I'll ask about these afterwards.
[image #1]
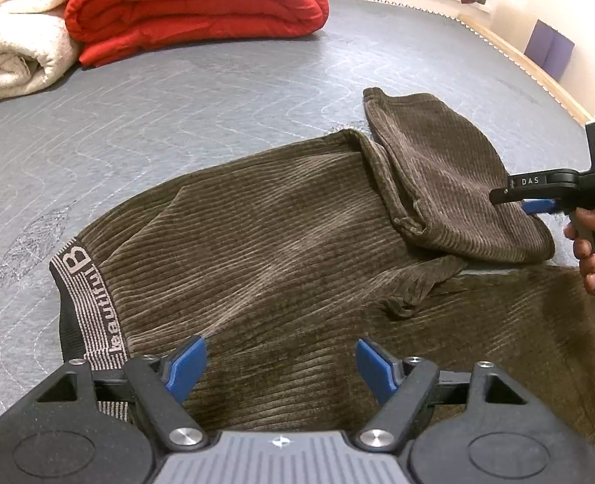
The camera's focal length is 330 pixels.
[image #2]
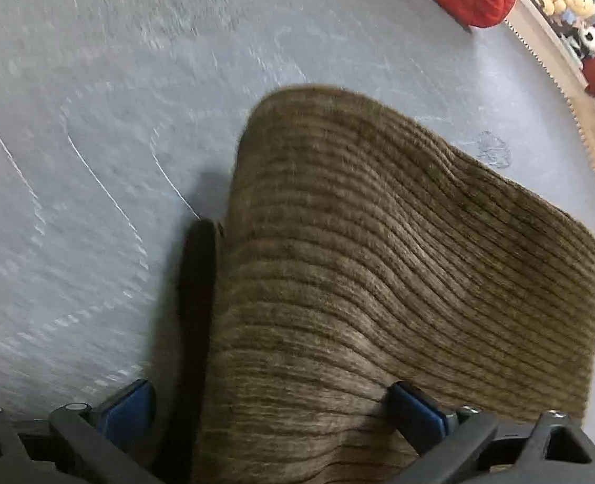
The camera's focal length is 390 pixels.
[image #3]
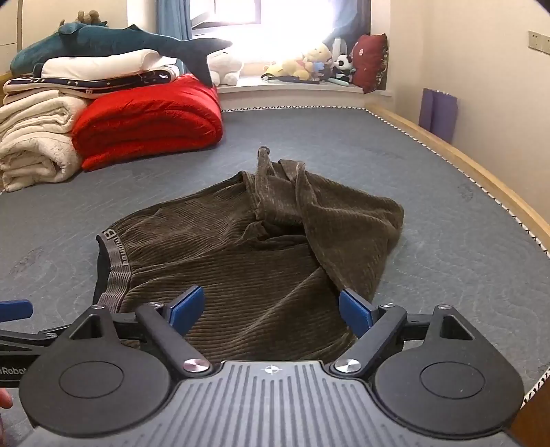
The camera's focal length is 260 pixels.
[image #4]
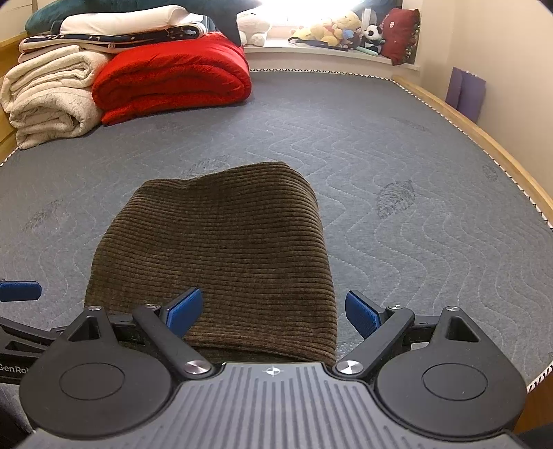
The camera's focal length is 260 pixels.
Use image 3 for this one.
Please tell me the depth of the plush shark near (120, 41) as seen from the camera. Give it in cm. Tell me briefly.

Somewhere near 68.7 centimetres.

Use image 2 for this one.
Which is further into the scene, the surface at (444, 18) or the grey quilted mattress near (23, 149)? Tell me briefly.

The farther one is the surface at (444, 18).

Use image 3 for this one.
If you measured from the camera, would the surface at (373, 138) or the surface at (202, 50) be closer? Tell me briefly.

The nearer one is the surface at (202, 50).

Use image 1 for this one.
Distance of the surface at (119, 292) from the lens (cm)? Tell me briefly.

Approximately 25.4 centimetres.

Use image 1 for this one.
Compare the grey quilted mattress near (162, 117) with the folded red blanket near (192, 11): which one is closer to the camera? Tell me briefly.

The grey quilted mattress is closer.

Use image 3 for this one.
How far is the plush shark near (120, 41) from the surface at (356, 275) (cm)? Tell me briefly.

The distance is about 116.6 centimetres.

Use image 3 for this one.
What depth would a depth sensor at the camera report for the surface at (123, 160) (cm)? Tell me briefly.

That's 84.4 centimetres.

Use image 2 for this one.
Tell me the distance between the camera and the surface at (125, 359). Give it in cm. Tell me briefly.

It's roughly 14.9 centimetres from the lens.

